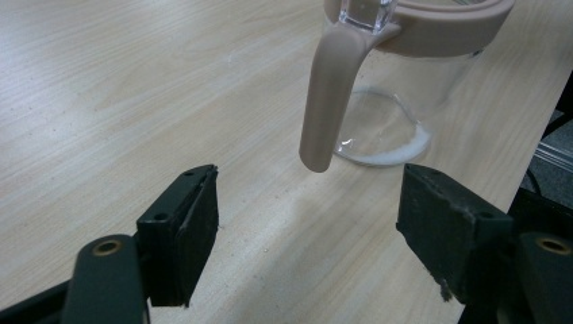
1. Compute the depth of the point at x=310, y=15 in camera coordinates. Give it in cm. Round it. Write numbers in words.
thirty centimetres
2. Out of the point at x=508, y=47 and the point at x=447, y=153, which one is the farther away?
the point at x=508, y=47
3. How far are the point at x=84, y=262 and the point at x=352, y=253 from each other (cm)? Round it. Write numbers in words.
twelve centimetres
